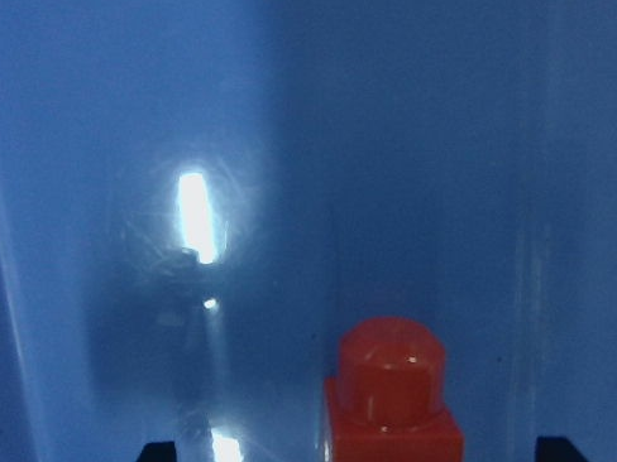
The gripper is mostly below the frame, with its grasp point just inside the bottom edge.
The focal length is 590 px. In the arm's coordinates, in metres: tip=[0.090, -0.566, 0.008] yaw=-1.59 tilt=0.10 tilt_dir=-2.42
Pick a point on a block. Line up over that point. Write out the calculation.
Block: pixel (396, 443)
Spot straight below the gripper: (352, 453)
Gap right in the image: about 0.008 m
Gap up in the image: about 0.013 m
Image right, in the arm's axes = (cos(yaw), sin(yaw)) = (cos(-1.59), sin(-1.59)) = (-0.019, -1.000)
Image up, in the arm's axes = (-sin(yaw), cos(yaw)) = (1.000, -0.019)
Move = gap right * image right + gap up * image up = 0.008 * (-0.019, -1.000) + 0.013 * (1.000, -0.019) = (0.013, -0.008) m
Target = tip + move = (0.090, -0.566) + (0.013, -0.008) = (0.103, -0.574) m
Length of the move = sqrt(0.013^2 + (-0.008)^2) = 0.015 m
Lined up to begin with (within 0.02 m)? 0.015 < 0.02, so yes
